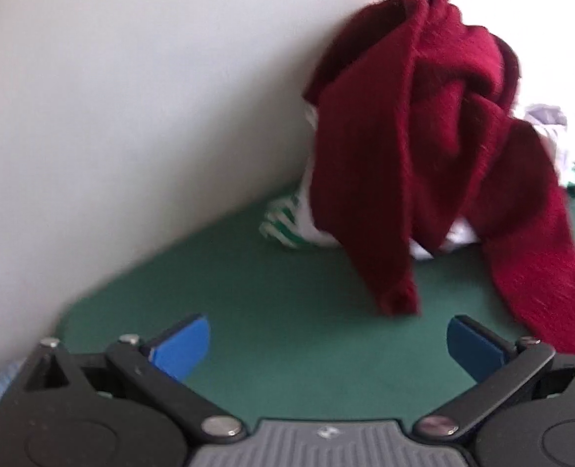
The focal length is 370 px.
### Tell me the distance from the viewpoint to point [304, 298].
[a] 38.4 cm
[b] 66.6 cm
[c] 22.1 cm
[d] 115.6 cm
a

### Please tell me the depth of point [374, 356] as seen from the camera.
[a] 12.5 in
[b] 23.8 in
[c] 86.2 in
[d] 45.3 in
a

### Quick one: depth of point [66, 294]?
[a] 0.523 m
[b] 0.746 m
a

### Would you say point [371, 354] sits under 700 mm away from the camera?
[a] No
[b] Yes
b

